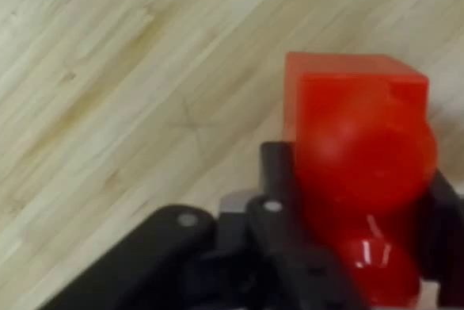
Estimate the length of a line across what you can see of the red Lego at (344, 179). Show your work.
Physical span ≈ 3.2 cm
Edges: (296, 178), (429, 182)
Span in pixels = √((429 − 296)² + (182 − 178)²) = 133 px
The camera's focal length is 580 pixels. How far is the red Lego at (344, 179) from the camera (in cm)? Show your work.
Depth = focal length × physical span ÷ span in pixels = 580 × 3.2 ÷ 133 = 14.0 cm
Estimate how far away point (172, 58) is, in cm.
19.7
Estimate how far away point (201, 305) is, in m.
0.119
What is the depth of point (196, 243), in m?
0.113
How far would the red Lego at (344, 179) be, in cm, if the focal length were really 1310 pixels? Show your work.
Depth = focal length × physical span ÷ span in pixels = 1310 × 3.2 ÷ 133 = 31.5 cm
